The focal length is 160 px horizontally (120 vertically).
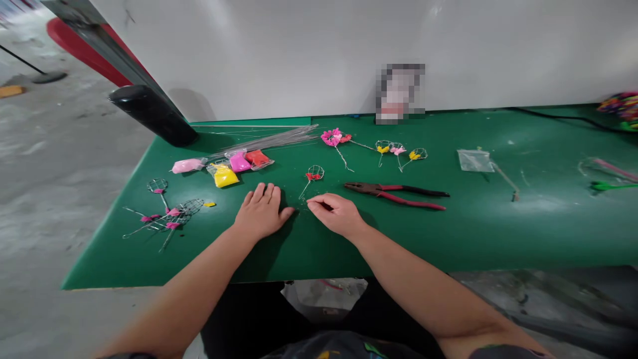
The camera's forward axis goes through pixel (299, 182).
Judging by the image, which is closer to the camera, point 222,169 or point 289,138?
point 222,169

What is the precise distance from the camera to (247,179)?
379 mm

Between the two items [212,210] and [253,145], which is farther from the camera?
[253,145]

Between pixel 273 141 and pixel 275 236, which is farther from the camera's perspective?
pixel 273 141

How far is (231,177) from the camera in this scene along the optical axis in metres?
0.364

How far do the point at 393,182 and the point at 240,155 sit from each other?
367 millimetres

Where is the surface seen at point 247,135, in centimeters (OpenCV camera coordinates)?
(-15.2, -18.2, 45.6)

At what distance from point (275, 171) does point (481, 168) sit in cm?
47.7

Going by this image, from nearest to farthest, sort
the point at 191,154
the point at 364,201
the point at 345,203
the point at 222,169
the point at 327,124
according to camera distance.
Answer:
the point at 345,203, the point at 364,201, the point at 222,169, the point at 191,154, the point at 327,124

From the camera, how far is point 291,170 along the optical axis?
38.3cm

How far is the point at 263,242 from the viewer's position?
0.909 ft

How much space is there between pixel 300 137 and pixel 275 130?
0.273 ft

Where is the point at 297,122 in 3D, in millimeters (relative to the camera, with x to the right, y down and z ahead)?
(-5, -243, 480)

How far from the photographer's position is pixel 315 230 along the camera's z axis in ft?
0.996

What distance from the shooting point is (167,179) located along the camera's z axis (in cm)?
38.5

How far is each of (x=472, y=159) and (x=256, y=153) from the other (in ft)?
1.705

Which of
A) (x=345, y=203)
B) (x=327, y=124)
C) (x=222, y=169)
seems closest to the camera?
(x=345, y=203)

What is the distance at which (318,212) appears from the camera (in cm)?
26.6

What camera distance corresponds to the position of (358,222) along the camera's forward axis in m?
0.249

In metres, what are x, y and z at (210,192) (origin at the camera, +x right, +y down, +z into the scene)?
(-0.206, 0.032, 0.363)

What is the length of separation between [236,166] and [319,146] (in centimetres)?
22.4

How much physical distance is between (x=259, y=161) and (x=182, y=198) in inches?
8.09

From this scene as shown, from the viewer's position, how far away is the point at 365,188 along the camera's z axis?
0.339m
